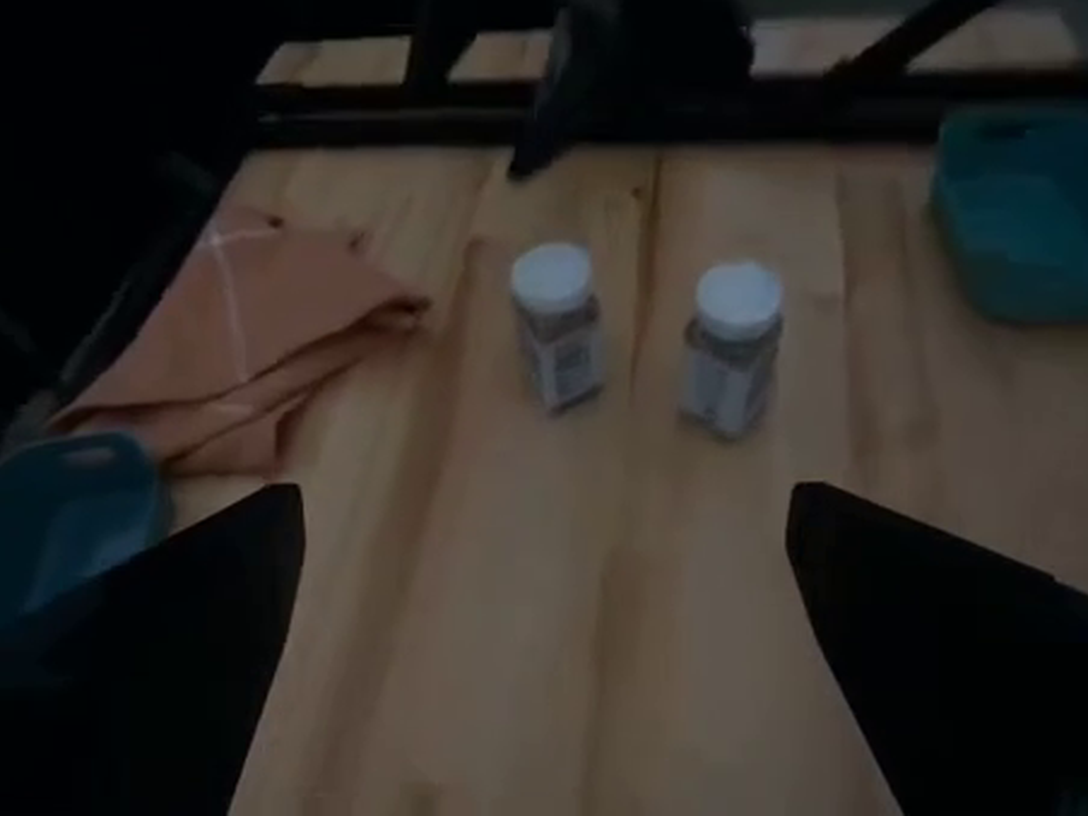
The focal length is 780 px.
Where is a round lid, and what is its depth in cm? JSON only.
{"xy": [735, 287], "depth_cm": 40.9}
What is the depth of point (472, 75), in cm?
76.9
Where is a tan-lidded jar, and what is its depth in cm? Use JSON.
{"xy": [550, 275], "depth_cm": 43.9}
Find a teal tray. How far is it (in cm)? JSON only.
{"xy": [1062, 227], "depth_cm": 53.0}
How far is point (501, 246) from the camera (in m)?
0.614
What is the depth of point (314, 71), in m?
0.822
